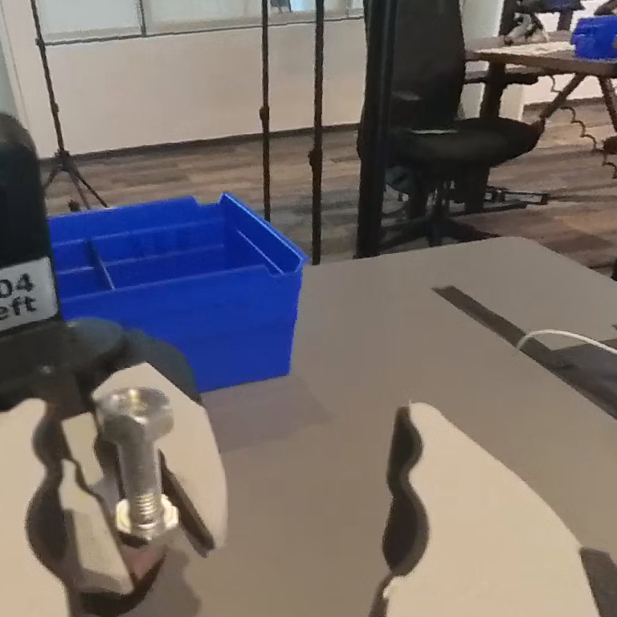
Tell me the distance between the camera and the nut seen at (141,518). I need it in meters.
0.158 meters.
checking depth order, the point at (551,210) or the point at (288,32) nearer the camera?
The point at (551,210).
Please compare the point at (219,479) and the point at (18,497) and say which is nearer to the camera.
The point at (18,497).
